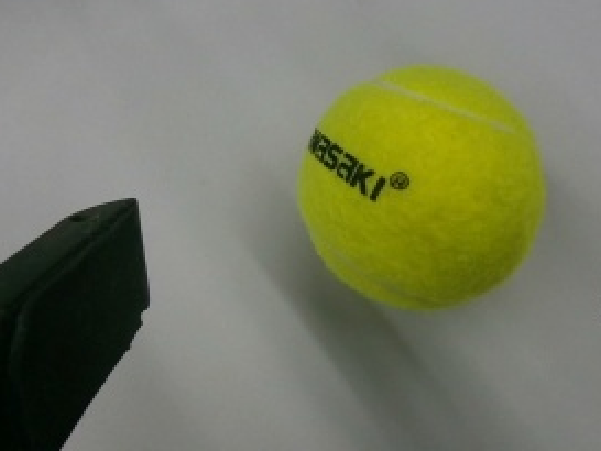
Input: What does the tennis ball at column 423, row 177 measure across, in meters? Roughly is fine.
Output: approx. 0.06 m
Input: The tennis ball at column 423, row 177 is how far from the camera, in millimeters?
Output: approx. 103 mm
